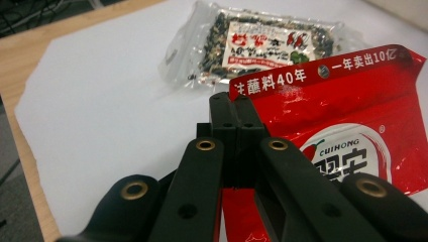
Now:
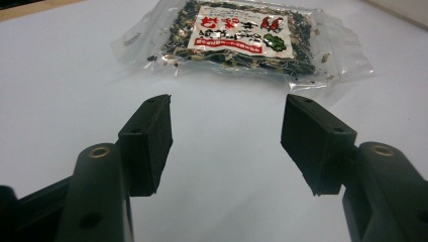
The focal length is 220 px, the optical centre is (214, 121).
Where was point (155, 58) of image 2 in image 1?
[195, 77]
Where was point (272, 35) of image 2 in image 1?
[297, 53]
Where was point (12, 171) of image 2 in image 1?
[88, 180]
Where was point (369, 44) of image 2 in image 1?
hidden
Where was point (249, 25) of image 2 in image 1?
[276, 42]
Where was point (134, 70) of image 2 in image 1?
[175, 86]
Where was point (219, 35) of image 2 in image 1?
[249, 53]
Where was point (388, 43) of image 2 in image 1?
hidden
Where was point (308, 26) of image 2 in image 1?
[330, 42]
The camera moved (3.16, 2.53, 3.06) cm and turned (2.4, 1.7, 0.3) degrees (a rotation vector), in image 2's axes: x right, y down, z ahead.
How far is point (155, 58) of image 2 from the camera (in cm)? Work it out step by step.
In image 1: (195, 77)
Lens distortion: small
Without the rotation = (195, 77) rotated by (-2.4, -1.7, -0.3) degrees = (188, 87)
Shift in x = 188 − 155 = 33 px
Pixels from centre = 188 − 214 = -26 px
Depth = (focal length × move right − pixels from centre × move ahead) / shift = (220 × 3.16 − (-26) × 3.06) / 33 = (695.2 − (-79.56)) / 33 = 774.76 / 33 = 23.5 cm
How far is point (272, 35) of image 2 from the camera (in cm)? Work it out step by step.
In image 1: (297, 53)
Lens distortion: small
Without the rotation = (297, 53) rotated by (-2.4, -1.7, -0.3) degrees = (288, 63)
Shift in y = 63 − 35 = 28 px
Pixels from centre = 63 − 121 = -58 px
Depth = (focal length × move down − pixels from centre × move ahead) / shift = (220 × 2.53 − (-58) × 3.06) / 28 = (556.6 − (-177.48)) / 28 = 734.08 / 28 = 26.2 cm
